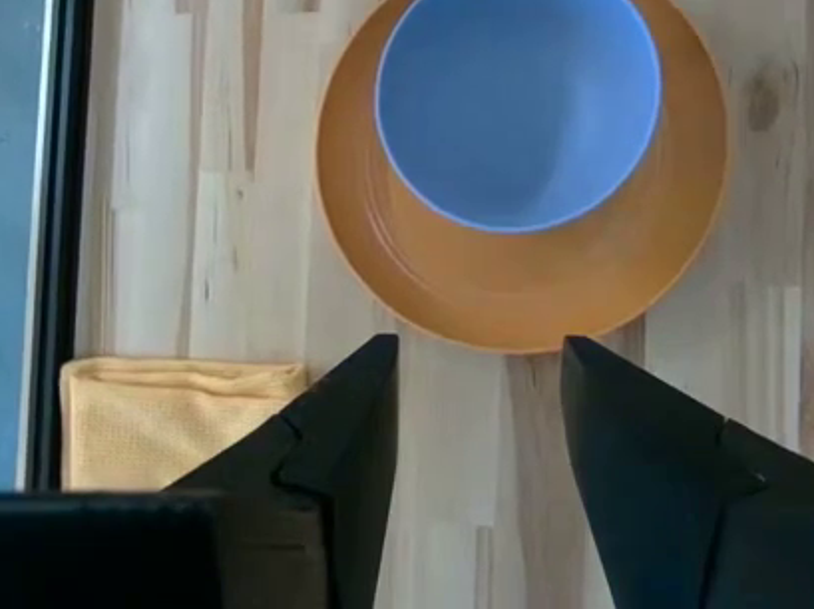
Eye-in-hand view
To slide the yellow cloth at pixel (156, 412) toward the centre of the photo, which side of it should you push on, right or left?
left
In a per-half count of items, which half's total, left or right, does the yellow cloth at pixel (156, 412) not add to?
right
